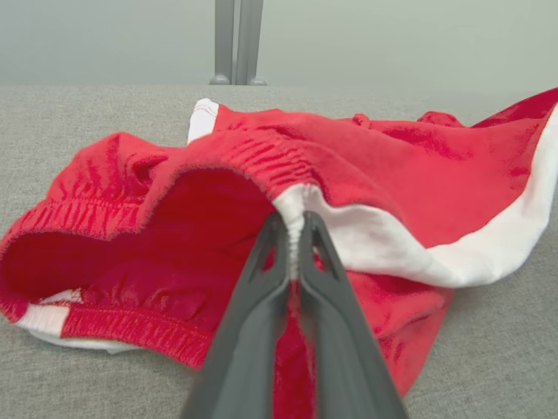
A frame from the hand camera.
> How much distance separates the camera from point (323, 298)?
7.7 centimetres.
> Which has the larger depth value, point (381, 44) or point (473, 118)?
Point (381, 44).
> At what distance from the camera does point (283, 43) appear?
70.3 centimetres.
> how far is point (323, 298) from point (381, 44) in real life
78.7 centimetres.
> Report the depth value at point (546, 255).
26.6 centimetres.
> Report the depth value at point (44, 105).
33.1 centimetres.
